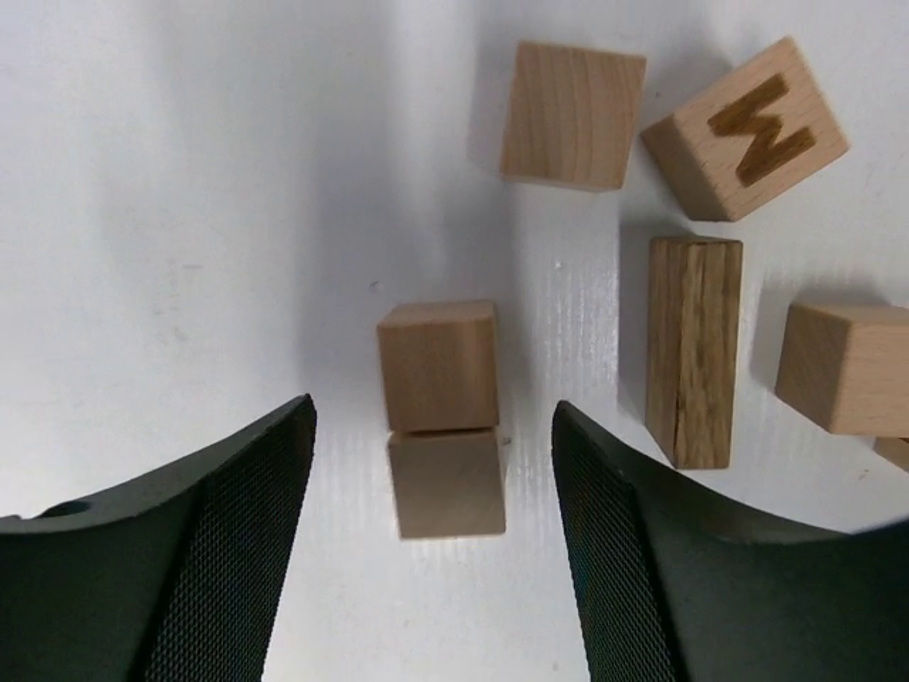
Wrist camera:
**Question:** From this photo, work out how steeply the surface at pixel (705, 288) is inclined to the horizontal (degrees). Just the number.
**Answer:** 0

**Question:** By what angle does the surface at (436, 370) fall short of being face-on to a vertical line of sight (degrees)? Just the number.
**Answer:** 6

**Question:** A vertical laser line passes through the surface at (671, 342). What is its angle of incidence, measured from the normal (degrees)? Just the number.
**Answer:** 86

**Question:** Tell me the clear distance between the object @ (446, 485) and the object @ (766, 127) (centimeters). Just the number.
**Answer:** 8

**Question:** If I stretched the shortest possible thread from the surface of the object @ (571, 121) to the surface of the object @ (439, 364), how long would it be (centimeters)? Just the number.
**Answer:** 3

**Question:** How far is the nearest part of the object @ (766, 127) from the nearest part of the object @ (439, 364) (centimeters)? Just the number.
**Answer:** 6

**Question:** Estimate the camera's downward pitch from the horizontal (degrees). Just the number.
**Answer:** 76

